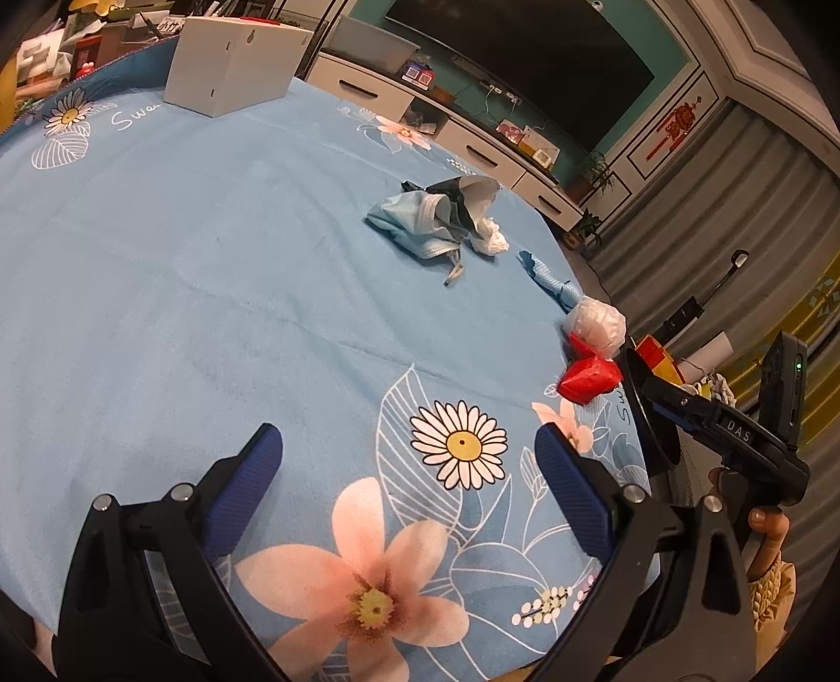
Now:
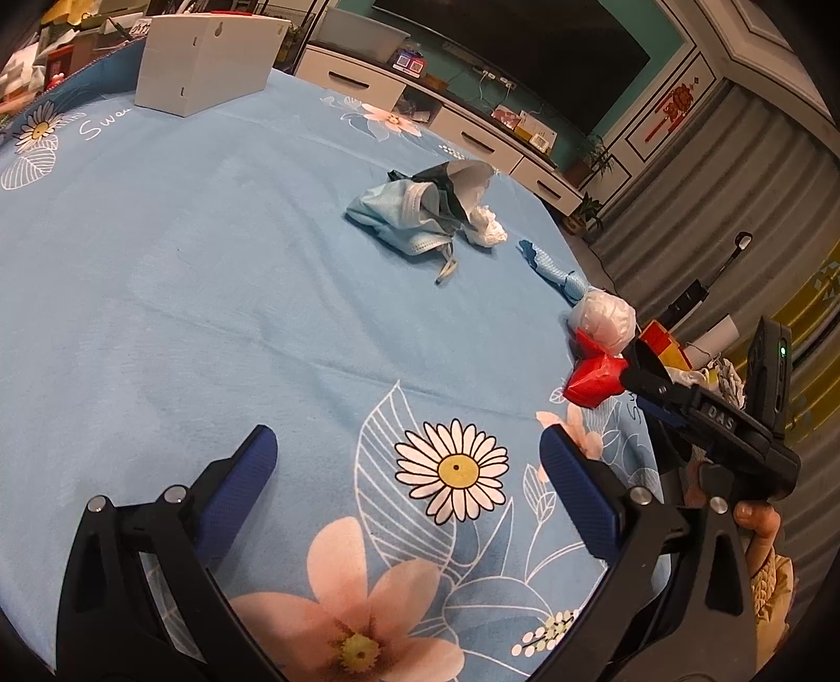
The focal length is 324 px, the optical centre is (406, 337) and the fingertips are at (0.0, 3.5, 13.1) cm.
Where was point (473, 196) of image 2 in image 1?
[480, 209]
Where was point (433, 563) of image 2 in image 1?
[442, 524]
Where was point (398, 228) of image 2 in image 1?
[413, 233]
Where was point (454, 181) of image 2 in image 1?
[465, 194]
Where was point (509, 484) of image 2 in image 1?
[508, 462]
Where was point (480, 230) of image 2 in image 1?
[485, 239]
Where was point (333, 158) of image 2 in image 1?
[351, 166]
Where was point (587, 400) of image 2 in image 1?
[579, 396]
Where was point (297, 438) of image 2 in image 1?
[325, 405]
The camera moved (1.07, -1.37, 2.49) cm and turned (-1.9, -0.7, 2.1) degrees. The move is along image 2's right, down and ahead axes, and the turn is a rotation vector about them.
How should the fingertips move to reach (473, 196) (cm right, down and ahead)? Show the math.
Match in image 1: (480, 209)
Lens distortion: small
Without the rotation = (480, 209) rotated by (1.9, 0.7, -2.1) degrees = (480, 193)
Disparity in x = 480 − 473 = 7 px, too small to triangulate
Estimated depth ≈ 21.6 cm
Right of the camera ≈ 4.9 cm
Down from the camera ≈ -10.2 cm
From the fingertips = (right, down, depth) − fingertips = (4.9, -10.2, 21.6) − (0.0, 3.5, 13.1) = (4.9, -13.7, 8.5) cm
Is that point where the fingertips would close? no
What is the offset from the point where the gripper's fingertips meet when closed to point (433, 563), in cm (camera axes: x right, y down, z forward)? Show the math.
Match in image 1: (442, 524)
Lens distortion: too large to triangulate
Estimated depth ≈ 12.1 cm
Right of the camera ≈ 1.2 cm
Down from the camera ≈ 10.3 cm
From the fingertips = (right, down, depth) − fingertips = (1.2, 10.3, 12.1) − (0.0, 3.5, 13.1) = (1.2, 6.8, -1.0) cm
Is that point where the fingertips would close? no
